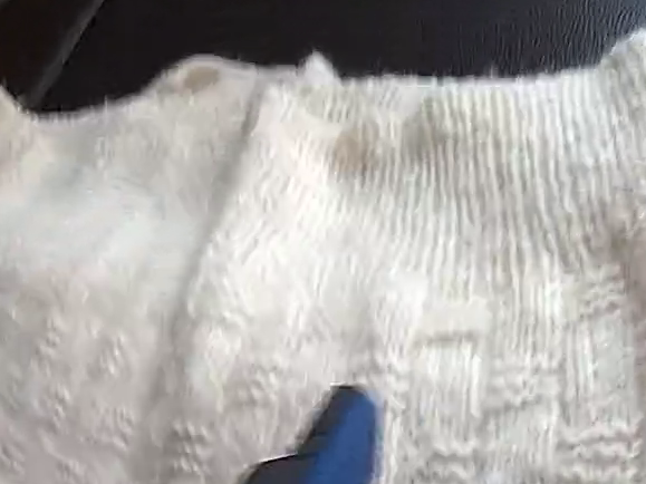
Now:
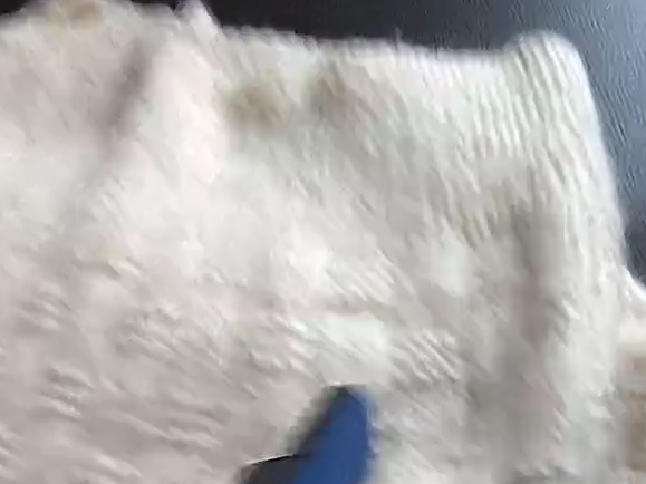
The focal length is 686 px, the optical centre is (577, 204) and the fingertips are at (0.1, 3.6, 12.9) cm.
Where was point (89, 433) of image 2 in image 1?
out of view
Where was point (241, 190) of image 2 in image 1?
[344, 236]
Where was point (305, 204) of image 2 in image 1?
[405, 245]
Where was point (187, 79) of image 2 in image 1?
[292, 132]
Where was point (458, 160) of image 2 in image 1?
[552, 185]
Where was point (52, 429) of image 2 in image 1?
out of view
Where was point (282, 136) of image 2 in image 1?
[382, 180]
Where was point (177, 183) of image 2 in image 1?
[284, 235]
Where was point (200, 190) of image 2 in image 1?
[305, 240]
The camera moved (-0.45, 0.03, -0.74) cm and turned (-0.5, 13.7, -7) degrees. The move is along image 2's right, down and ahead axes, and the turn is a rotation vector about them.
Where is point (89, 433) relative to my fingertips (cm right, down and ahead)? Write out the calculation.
In image 1: out of view, so can't triangulate
Depth ~ 14.5 cm
Right of the camera ~ -13.4 cm
Down from the camera ~ 6.3 cm
Offset = (right, down, depth) - fingertips = (-13.4, 6.3, 14.5) - (0.1, 3.6, 12.9) = (-13.5, 2.7, 1.6) cm
Between the fingers? no
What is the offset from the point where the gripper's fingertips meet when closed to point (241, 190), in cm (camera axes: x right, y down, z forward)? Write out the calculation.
In image 1: (344, 236)
Lens distortion: too large to triangulate
Depth ~ 18.9 cm
Right of the camera ~ -10.1 cm
Down from the camera ~ -0.4 cm
Offset = (right, down, depth) - fingertips = (-10.1, -0.4, 18.9) - (0.1, 3.6, 12.9) = (-10.2, -4.0, 6.0) cm
Between the fingers? no
